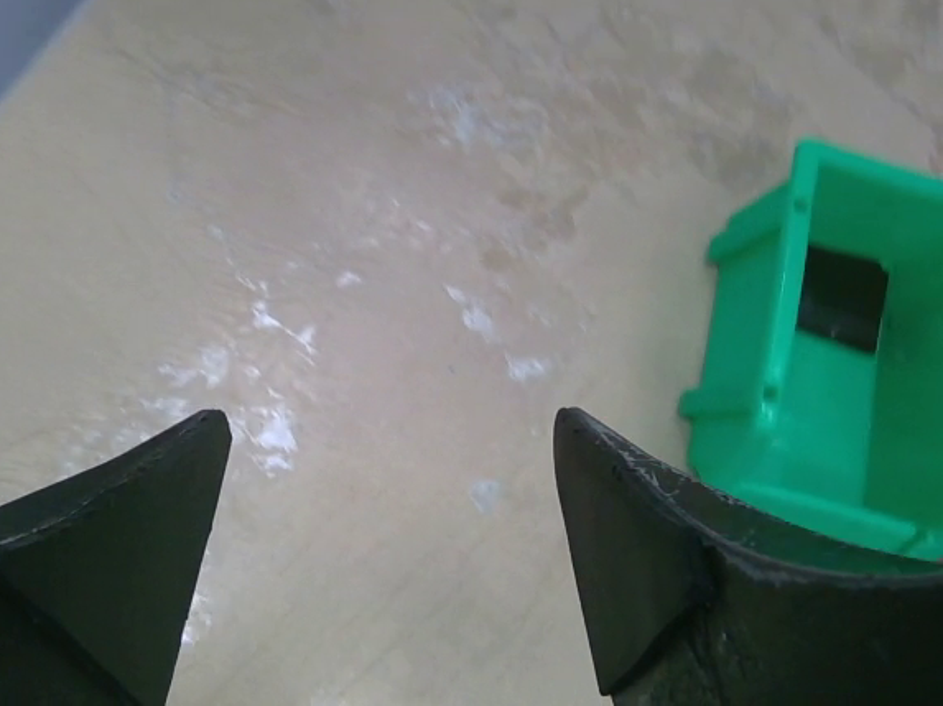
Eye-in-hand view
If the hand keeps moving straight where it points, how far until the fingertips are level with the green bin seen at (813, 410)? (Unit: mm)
115
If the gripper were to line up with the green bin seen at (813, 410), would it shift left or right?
right
